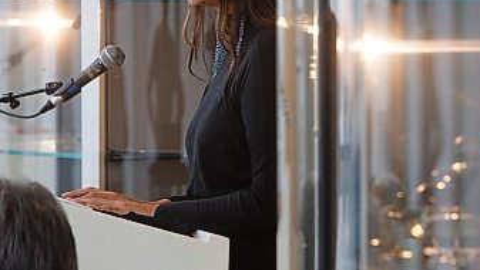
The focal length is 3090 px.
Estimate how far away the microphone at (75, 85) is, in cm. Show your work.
Opposite edges: (40, 112), (125, 55)
True span across the line of sight ≈ 20.9 cm
Span in the image = √((125 − 40)² + (112 − 55)²) = 102 px
Distance = focal length × true span / span in the image = 3090 × 20.9 / 102 = 633.1 cm
